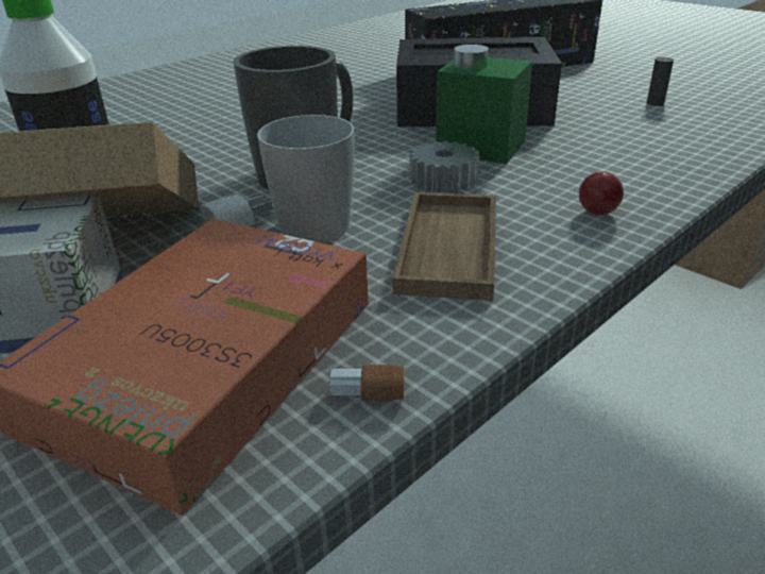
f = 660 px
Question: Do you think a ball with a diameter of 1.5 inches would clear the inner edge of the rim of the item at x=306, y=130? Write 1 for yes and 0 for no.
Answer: 1

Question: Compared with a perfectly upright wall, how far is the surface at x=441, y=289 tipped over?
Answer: 0 degrees.

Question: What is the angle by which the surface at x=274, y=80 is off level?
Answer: 90 degrees.

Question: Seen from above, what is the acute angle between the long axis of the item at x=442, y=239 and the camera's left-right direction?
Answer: 81 degrees.

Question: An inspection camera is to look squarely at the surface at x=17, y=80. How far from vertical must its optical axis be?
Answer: 90 degrees.

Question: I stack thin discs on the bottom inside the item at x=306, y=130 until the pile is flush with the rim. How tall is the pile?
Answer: 2.5 inches.

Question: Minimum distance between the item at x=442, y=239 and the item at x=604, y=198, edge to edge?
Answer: 2.3 inches.

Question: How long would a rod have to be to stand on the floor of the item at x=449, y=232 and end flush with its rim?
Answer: 0.3 inches.

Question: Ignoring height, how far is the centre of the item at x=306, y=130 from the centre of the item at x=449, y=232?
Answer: 3.9 inches.

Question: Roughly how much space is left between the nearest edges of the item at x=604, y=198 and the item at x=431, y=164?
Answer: 3.2 inches.

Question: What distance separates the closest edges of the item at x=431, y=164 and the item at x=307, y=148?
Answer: 2.6 inches.

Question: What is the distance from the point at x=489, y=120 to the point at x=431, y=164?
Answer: 3.0 inches.

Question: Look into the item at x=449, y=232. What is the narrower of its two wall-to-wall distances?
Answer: 2.0 inches.

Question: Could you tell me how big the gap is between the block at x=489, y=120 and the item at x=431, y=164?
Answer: 0.8 inches.

